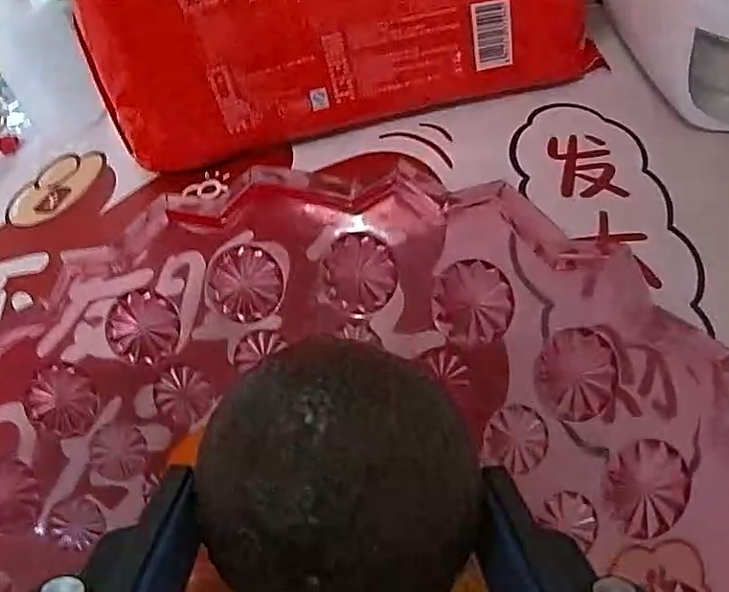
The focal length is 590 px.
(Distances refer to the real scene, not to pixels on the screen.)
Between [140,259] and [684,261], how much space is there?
0.775 ft

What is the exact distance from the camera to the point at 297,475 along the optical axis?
0.294ft

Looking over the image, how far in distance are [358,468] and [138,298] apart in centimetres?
15.0

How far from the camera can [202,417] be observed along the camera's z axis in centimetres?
22.0

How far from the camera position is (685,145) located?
289 mm

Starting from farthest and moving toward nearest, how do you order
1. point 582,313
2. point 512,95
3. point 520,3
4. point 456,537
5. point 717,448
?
point 512,95 → point 520,3 → point 582,313 → point 717,448 → point 456,537

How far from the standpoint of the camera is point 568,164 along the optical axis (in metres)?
0.29

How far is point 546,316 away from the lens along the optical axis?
18.3cm

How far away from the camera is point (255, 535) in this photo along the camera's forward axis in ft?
0.29

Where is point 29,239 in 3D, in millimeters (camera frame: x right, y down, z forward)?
(-210, -38, 324)

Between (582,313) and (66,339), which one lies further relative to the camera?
(66,339)

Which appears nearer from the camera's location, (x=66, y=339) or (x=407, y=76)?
(x=66, y=339)

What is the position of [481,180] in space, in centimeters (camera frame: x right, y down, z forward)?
(6.0, -5.9, 29.2)

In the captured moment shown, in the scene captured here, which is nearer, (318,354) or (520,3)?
(318,354)

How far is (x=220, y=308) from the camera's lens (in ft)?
0.71

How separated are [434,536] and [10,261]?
33.2 centimetres

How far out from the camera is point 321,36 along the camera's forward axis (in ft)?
0.90

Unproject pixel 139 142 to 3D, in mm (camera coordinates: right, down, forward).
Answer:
(-128, -89, 310)

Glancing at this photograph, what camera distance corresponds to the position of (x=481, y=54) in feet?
0.99

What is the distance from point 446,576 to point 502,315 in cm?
11.7

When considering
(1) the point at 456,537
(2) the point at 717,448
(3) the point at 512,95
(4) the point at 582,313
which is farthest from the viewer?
(3) the point at 512,95

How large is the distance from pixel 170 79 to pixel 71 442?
18.6 centimetres
